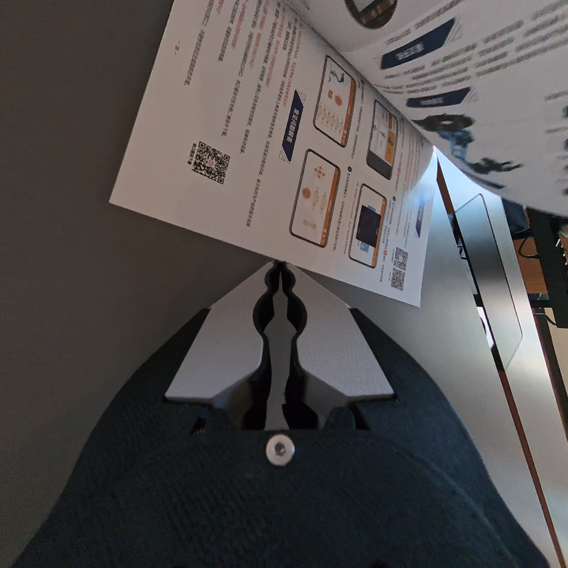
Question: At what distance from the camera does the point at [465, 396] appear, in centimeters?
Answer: Somewhere near 29.7 centimeters.

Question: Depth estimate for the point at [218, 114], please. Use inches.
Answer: 6.3 inches, roughly.

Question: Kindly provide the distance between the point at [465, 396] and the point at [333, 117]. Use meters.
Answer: Close to 0.351 meters.

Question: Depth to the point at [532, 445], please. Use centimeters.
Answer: Depth: 39.2 centimeters.

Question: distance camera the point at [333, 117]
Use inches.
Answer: About 8.3 inches from the camera.

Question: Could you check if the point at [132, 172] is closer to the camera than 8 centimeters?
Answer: No

